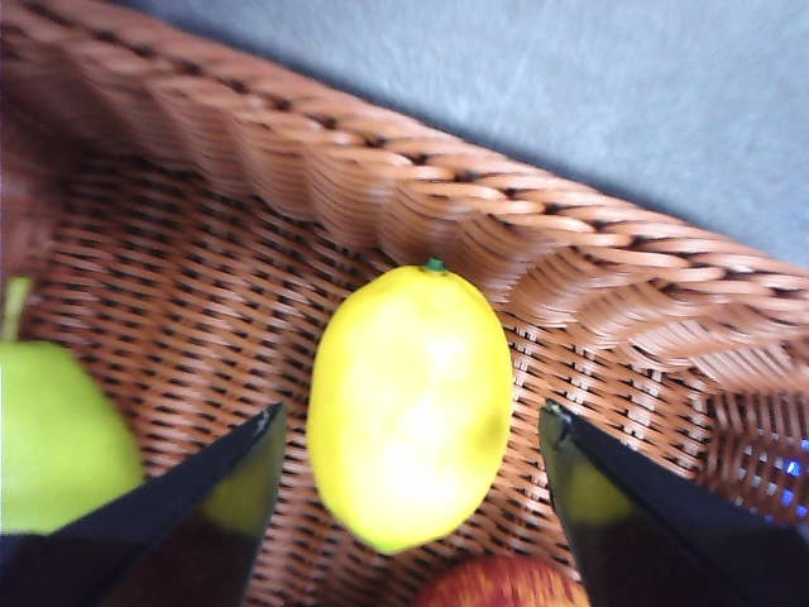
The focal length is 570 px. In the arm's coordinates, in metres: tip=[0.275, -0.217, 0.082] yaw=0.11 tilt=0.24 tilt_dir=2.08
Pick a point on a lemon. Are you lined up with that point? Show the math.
Lemon: at (407, 407)
Going straight down, the gripper lands at: (417, 409)
Gap right in the image: about -0.003 m
Gap up in the image: about 0.000 m
Image right, in the arm's axes = (cos(yaw), sin(yaw)) = (cos(0.11), sin(0.11)) = (0.994, 0.110)
Image up, in the arm's axes = (-sin(yaw), cos(yaw)) = (-0.110, 0.994)
Move = gap right * image right + gap up * image up = -0.003 * (0.994, 0.110) + 0.000 * (-0.110, 0.994) = (-0.003, 0.000) m
New position = tip + move = (0.275, -0.217) + (-0.003, 0.000) = (0.272, -0.217) m
Length of the move = sqrt((-0.003)^2 + 0.000^2) = 0.003 m
Lined up (within 0.02 m)? 0.003 < 0.02, so yes
